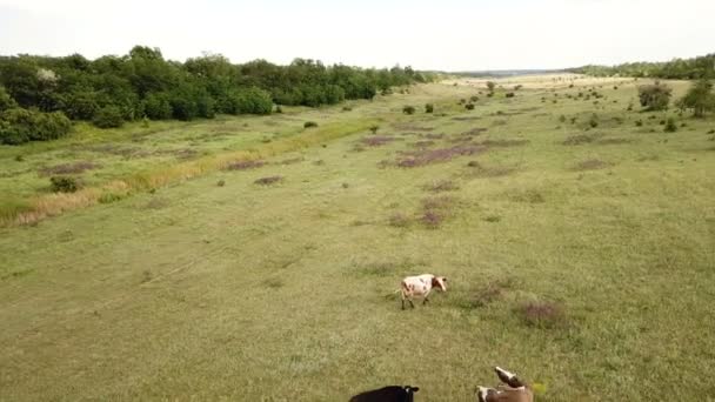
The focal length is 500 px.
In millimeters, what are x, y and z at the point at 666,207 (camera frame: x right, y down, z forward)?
(15006, 314, 24281)

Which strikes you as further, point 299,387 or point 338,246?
point 338,246

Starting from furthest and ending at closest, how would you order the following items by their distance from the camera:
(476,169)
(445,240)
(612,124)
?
(612,124) > (476,169) > (445,240)

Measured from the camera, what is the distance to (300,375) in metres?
13.4

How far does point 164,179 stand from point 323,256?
78.7 ft

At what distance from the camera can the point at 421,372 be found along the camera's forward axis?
13.1 meters

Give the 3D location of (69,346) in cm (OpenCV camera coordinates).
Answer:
(-953, 482, 1656)

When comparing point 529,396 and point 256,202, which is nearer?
point 529,396

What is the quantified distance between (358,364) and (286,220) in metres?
16.5

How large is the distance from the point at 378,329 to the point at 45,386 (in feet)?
31.8

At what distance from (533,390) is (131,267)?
19151 mm

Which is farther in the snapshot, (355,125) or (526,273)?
(355,125)

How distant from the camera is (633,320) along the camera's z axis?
14.5 metres

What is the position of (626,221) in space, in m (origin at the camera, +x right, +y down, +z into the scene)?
(12.37, 0.95, 23.00)

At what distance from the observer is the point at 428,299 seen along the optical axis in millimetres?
17422

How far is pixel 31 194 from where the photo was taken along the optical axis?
3625cm

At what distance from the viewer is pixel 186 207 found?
33.6 m

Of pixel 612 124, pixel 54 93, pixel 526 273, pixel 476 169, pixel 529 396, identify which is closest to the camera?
pixel 529 396

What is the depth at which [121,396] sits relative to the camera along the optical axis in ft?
43.4

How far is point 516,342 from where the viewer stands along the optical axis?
1409cm

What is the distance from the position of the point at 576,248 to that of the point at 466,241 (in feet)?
15.2

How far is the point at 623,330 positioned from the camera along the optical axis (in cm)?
1406

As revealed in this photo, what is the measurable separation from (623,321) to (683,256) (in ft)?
20.0
